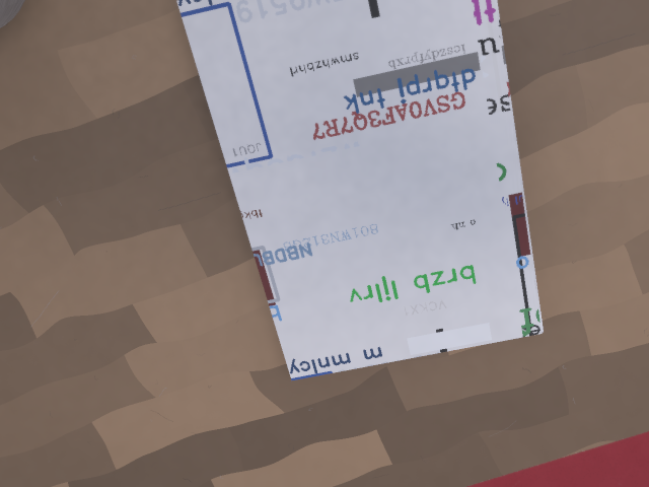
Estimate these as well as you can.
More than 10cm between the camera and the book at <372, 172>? Yes.
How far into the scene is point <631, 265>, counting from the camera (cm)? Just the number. 31.4
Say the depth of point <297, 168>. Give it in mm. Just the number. 294
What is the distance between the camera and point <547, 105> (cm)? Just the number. 28.8
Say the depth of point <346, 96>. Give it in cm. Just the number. 28.1
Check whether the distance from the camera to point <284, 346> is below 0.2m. No.
